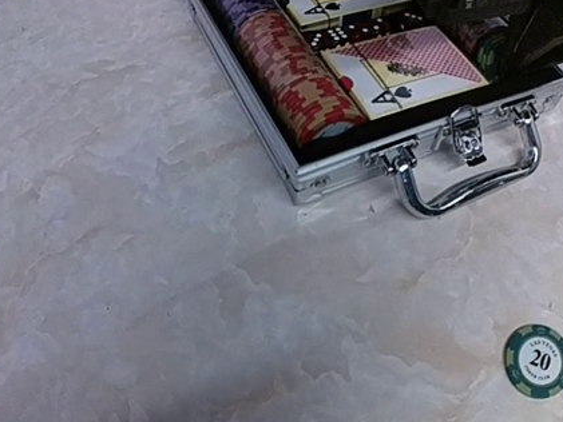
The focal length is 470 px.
**Question:** Which is farther from the spot the photo was taken from, pixel (x=245, y=415) or pixel (x=293, y=281)? Reply in plain English.
**Answer:** It would be pixel (x=293, y=281).

**Question:** Estimate the distance from the camera to pixel (x=193, y=178). Round it. Reply in plain English.
**Answer:** Close to 27 cm.

**Question:** Estimate the distance from the camera to pixel (x=428, y=122). Round it. Reply in plain English.
**Answer:** Maybe 25 cm.

**Question:** Which of the two, pixel (x=352, y=323) or pixel (x=237, y=119), is further from the camera? Reply in plain English.
**Answer:** It's pixel (x=237, y=119).

